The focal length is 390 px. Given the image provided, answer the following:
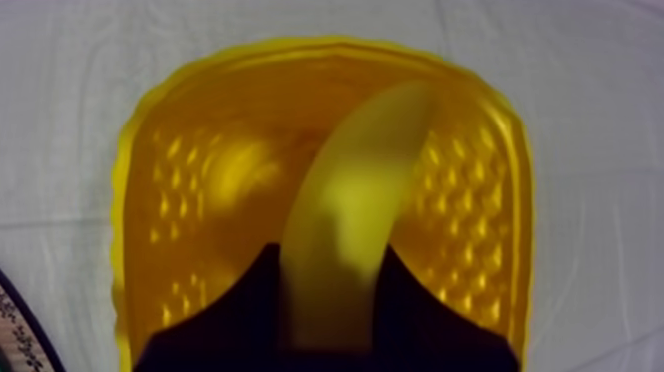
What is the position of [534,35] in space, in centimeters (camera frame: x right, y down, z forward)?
(17.6, -13.2, 28.8)

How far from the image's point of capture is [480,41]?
11.01 inches

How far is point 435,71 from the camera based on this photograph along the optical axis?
0.543ft

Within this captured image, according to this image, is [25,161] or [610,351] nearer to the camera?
[25,161]

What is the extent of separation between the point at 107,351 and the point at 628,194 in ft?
1.520

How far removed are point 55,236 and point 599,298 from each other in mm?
452

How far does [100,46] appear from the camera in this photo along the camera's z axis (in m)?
0.244

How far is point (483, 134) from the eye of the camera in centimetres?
17.9

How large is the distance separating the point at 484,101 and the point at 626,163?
9.66 inches

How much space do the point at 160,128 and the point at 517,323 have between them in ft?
0.618

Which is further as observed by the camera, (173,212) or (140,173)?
(173,212)

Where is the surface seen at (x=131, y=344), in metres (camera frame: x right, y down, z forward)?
(-0.085, 0.067, 0.139)

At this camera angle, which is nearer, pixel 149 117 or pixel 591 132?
pixel 149 117

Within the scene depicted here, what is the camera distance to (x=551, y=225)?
0.909ft

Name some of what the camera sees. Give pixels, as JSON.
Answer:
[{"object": "banana", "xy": [345, 187]}]

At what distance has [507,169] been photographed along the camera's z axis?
0.574 ft

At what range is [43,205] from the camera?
9.10 inches

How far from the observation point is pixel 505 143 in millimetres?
172
